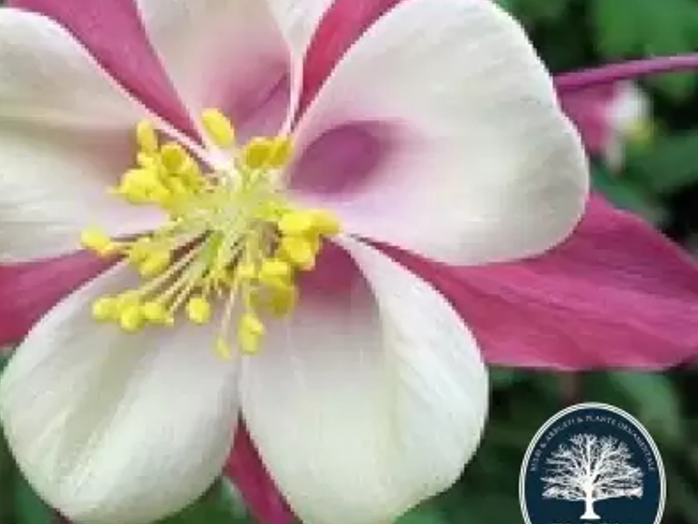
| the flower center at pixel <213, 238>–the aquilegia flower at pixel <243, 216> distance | 0.3 centimetres |
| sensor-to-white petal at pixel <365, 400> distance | 23.1 centimetres |
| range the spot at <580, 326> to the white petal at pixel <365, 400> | 1.8 centimetres |
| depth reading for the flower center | 23.5 centimetres |
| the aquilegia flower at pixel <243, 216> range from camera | 23.4 centimetres |
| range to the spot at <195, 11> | 23.1 centimetres |
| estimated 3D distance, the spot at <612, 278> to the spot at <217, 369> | 3.3 centimetres |
